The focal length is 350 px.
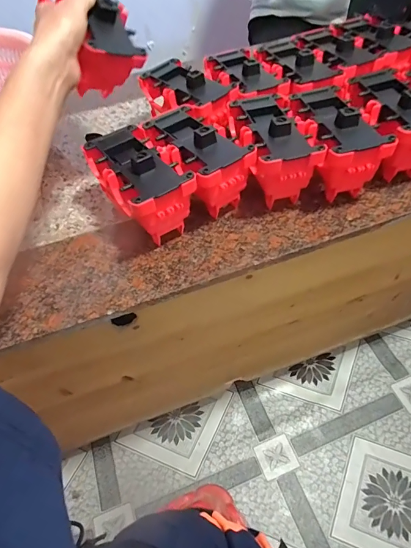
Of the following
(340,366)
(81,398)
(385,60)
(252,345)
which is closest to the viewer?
(385,60)

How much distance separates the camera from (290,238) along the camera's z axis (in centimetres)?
44.1

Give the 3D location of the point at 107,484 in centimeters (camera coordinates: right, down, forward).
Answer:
(-23.5, 50.7, 85.1)

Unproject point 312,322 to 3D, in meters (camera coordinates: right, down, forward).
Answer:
(0.231, 0.105, 0.767)

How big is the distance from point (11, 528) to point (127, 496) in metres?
0.819

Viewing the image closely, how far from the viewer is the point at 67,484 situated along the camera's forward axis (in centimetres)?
84.8

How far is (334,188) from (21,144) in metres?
0.352

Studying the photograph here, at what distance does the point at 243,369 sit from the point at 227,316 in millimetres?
251

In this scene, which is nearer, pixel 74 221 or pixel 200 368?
pixel 74 221

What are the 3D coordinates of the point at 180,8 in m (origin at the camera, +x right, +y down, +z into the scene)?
(-0.108, -1.162, 1.546)

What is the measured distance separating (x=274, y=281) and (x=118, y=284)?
0.277 m

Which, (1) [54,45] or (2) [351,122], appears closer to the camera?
(1) [54,45]

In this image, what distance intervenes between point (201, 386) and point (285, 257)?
0.478m

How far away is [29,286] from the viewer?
0.418 metres

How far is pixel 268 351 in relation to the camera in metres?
0.795

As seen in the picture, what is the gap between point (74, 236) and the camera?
471 mm

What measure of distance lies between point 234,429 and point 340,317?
39.5 centimetres

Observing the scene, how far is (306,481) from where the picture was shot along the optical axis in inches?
32.56

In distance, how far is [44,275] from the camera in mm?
428

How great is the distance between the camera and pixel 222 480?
2.762 feet

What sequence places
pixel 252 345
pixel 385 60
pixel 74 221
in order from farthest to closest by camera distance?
pixel 252 345
pixel 385 60
pixel 74 221

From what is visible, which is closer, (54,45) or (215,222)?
(54,45)

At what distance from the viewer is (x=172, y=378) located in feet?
2.421
